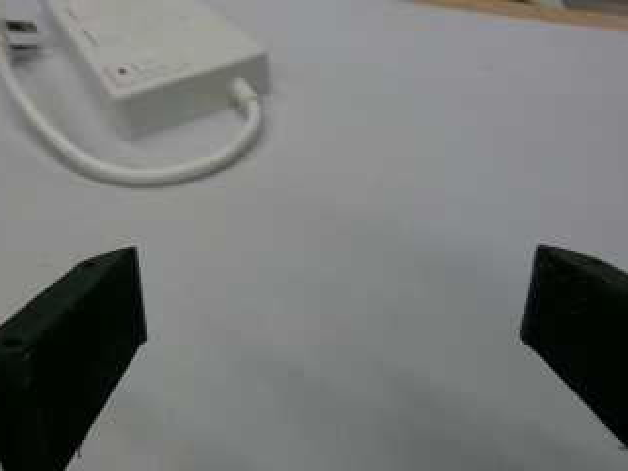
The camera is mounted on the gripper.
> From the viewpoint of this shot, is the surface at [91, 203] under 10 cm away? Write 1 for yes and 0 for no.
0
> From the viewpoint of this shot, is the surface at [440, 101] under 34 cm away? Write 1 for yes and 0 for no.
1
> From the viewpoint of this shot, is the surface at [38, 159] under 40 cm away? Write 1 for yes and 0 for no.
1
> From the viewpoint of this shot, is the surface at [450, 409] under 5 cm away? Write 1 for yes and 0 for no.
0
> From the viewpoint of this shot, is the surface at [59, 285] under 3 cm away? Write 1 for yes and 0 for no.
0
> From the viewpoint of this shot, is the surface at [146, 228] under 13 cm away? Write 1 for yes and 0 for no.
0
